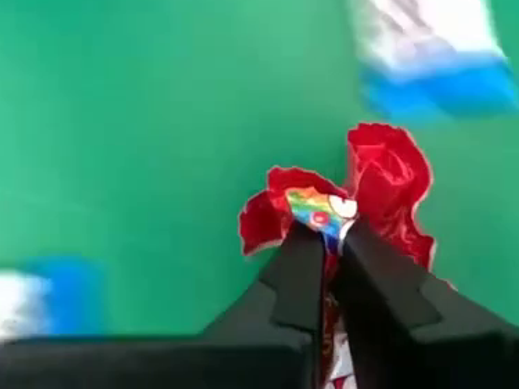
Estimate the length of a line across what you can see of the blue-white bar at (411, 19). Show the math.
Physical size ≈ 3.4 cm
Endpoints: (354, 31), (488, 4)
Size in the image = √((488 - 354)² + (31 - 4)²) = 137 px
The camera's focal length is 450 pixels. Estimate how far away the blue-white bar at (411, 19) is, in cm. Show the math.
Depth = focal length · physical size / size in the image = 450 · 3.4 / 137 = 11.2 cm
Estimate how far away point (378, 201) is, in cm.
10.7
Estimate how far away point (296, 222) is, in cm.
10.1
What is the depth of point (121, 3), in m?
0.12
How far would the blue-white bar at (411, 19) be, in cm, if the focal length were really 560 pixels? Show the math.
Depth = focal length · physical size / size in the image = 560 · 3.4 / 137 = 13.9 cm
